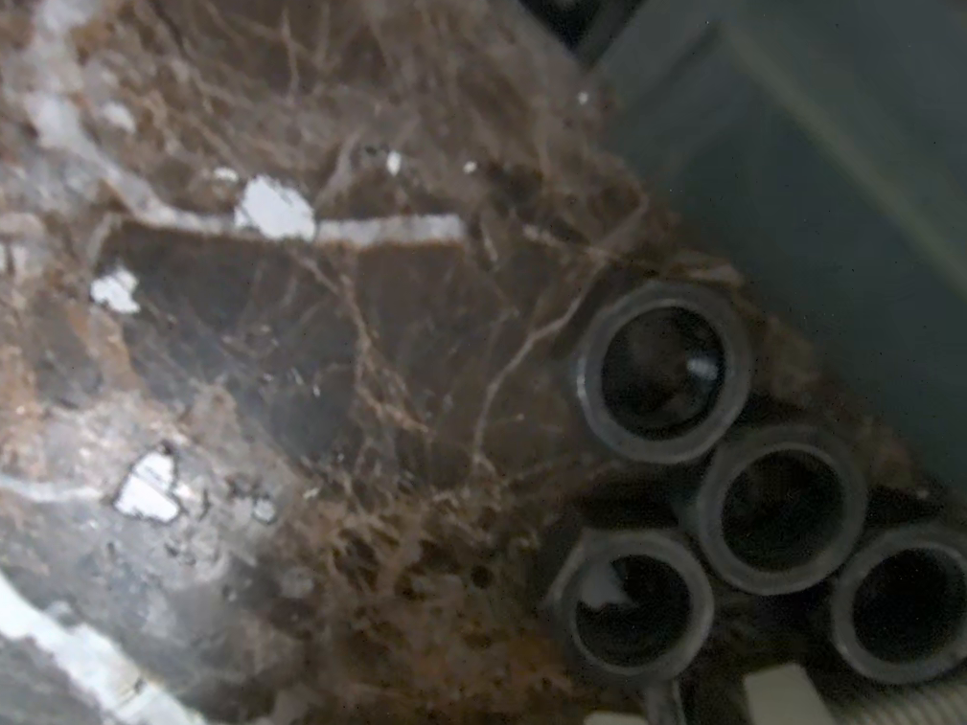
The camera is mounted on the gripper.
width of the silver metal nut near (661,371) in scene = 2 cm
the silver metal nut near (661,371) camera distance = 8 cm
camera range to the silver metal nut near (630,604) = 9 cm
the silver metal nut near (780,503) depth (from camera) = 9 cm
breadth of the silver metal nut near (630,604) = 2 cm
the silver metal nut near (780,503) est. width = 2 cm
